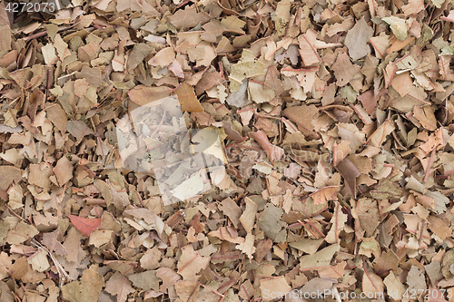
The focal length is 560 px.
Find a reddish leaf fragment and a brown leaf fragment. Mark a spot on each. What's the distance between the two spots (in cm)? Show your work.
Reddish leaf fragment: at (84, 224), depth: about 31.3 cm
Brown leaf fragment: at (359, 40), depth: about 33.6 cm
Gap in the image plane: about 19.1 cm
Depth gap = 33.6 - 31.3 = 2.3 cm
Straight-line distance = sqrt(gap in the image plane^2 + depth gap^2) = sqrt(19.1^2 + 2.3^2) = 19.2 cm
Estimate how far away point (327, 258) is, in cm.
32.9
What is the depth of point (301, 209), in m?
0.329
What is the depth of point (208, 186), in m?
0.323
